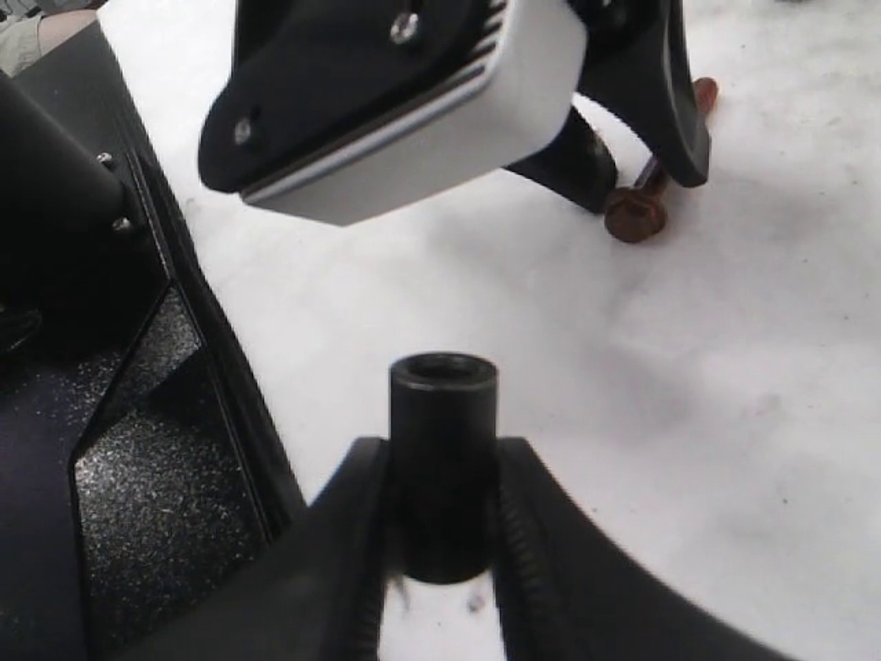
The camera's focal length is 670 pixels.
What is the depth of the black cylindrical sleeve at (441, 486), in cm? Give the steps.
Real size ≈ 3.7 cm
Endpoints: (441, 353), (441, 584)
Size in the image = 584 − 353 = 231 px
Depth = focal length × real size ÷ size in the image = 670 × 3.7 ÷ 231 = 10.7 cm
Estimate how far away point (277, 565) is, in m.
0.077
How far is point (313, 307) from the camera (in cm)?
26.6
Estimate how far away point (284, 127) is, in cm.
12.2
